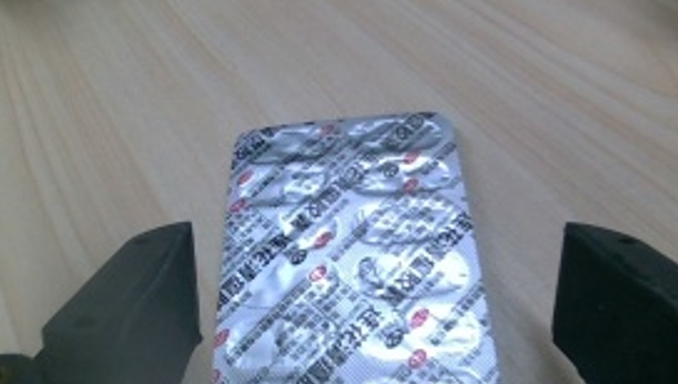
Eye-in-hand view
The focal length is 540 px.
- measured depth of the pill sheet at pixel (350, 295) (centimeters): 11
- straight-line distance the point at (243, 240) to the point at (272, 88) (centimeters): 6
- the point at (412, 290) camera distance (centimeters): 11
- estimated depth of the point at (302, 312) (centimeters): 11
- the point at (243, 240) z distance from camera (centimeters): 12
- real distance the point at (71, 195) to the pill sheet at pixel (350, 295) (centimeters): 9
- proximity winner the point at (517, 175) vs the point at (272, 88): point at (517, 175)
- distance the point at (412, 290) to the point at (140, 307) (centimeters): 6
